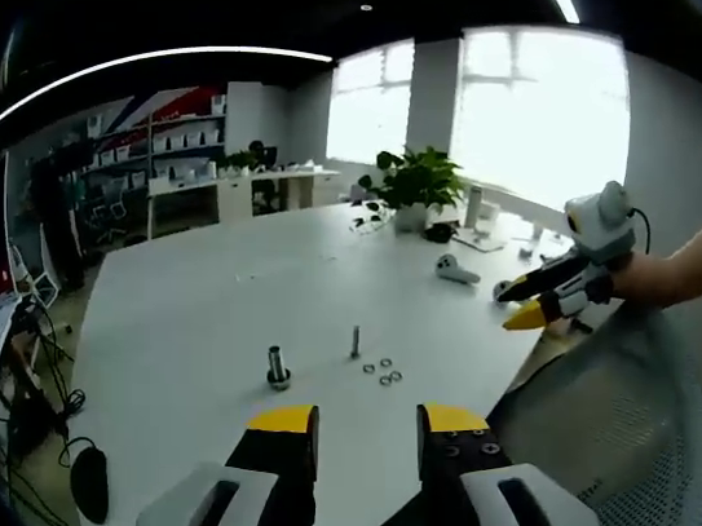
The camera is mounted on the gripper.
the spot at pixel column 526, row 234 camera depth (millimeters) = 1302
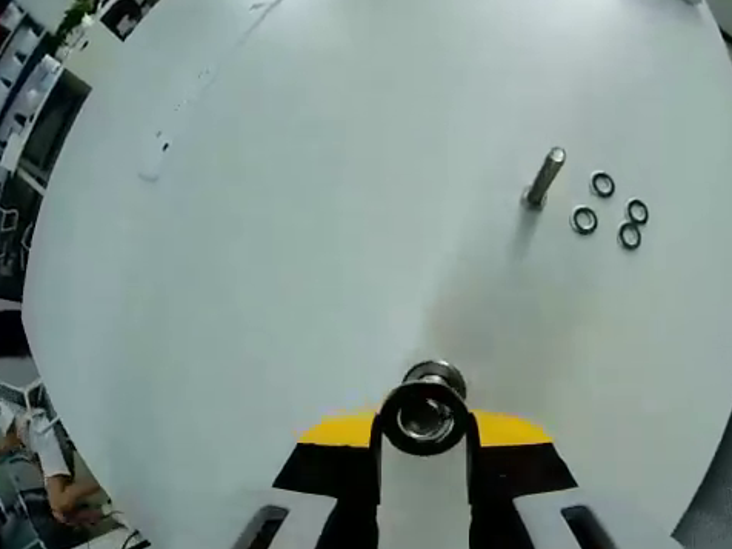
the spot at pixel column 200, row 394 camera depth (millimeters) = 229
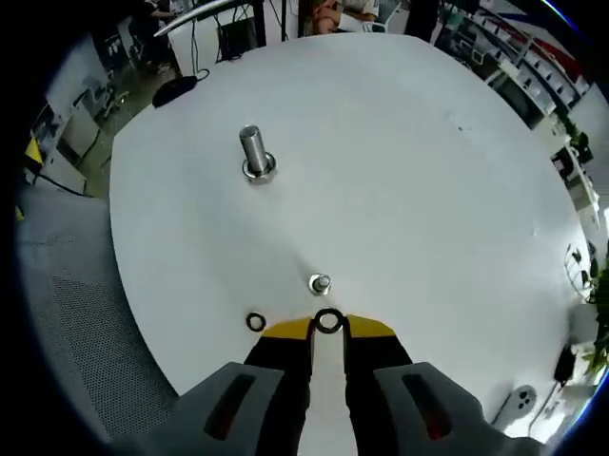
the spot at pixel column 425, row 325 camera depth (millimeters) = 170
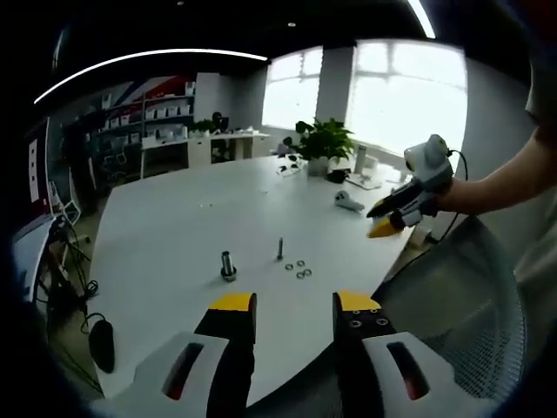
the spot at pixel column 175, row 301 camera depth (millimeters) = 273
